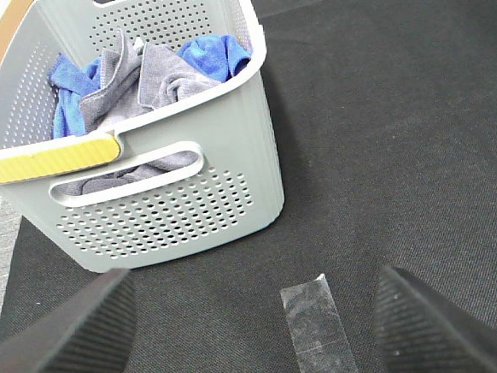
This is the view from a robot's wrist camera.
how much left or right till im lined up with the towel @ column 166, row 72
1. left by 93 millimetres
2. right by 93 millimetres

1

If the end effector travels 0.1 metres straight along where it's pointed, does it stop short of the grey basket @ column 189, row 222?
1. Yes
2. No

1

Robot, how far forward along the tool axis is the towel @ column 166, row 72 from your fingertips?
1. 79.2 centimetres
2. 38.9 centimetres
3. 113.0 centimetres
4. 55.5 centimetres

2

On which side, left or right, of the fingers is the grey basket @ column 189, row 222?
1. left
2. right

1

